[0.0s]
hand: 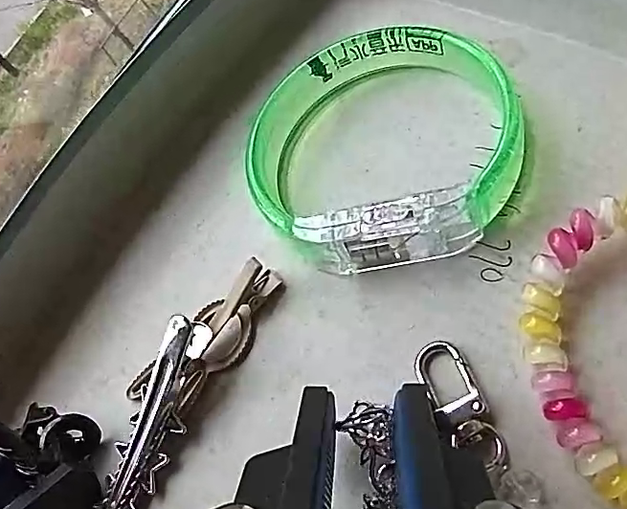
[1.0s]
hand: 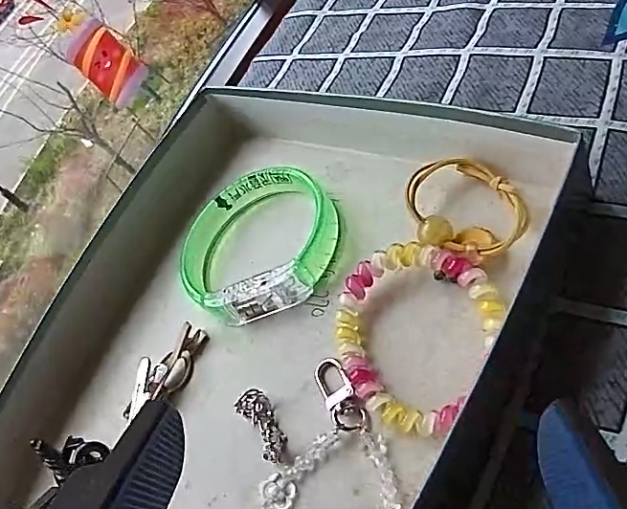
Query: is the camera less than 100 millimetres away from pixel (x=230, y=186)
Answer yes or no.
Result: no
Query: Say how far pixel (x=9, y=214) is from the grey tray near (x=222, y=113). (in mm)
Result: That's roughly 718 millimetres.
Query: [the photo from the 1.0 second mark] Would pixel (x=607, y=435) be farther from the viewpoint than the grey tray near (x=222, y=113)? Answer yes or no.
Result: no
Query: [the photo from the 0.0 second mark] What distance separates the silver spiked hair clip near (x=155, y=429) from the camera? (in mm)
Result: Estimated at 145 millimetres.
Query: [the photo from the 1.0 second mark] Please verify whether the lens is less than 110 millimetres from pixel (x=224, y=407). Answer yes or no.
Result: no
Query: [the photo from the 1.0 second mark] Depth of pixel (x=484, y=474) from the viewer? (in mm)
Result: Looks like 177 millimetres.
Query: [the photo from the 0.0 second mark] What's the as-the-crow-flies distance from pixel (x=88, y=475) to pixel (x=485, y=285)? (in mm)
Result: Somewhere around 117 millimetres.
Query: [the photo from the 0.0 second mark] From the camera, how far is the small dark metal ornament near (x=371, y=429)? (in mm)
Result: Somewhere near 129 millimetres.
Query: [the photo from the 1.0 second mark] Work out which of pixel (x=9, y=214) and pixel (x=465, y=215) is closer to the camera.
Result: That would be pixel (x=465, y=215).
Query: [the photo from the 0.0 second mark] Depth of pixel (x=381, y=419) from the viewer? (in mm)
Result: About 130 millimetres from the camera.
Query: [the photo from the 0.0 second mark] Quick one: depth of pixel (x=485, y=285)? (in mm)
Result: 136 millimetres.
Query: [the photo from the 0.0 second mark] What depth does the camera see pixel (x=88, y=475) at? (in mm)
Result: I'd estimate 146 millimetres.
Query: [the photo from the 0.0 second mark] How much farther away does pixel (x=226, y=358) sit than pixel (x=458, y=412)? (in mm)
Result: Around 28 millimetres, I think.
